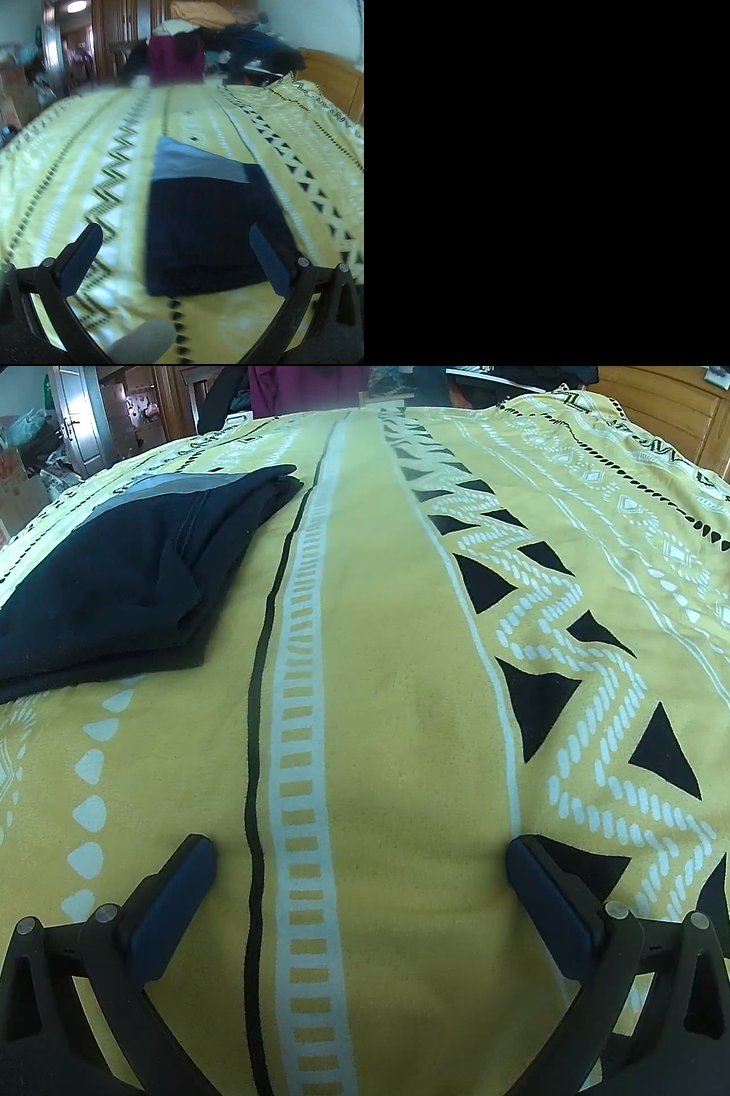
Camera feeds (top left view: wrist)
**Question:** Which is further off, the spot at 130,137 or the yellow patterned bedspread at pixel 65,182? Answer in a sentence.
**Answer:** Of the spot at 130,137 and the yellow patterned bedspread at pixel 65,182, the one farther from the camera is the spot at 130,137.

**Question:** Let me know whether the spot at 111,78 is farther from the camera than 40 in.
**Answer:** Yes

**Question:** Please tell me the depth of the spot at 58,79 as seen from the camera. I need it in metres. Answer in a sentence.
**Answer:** From the viewpoint of this photo, the spot at 58,79 is 1.491 m away.

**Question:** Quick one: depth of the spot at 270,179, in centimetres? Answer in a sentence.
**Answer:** Looking through the camera, the spot at 270,179 is about 38.8 cm away.

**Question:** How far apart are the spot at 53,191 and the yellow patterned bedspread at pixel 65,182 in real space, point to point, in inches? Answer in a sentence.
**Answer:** The real-world distance between the spot at 53,191 and the yellow patterned bedspread at pixel 65,182 is approximately 1.6 in.

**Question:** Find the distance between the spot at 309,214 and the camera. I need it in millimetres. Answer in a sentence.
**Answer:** From where the picture was taken, the spot at 309,214 is about 300 mm away.

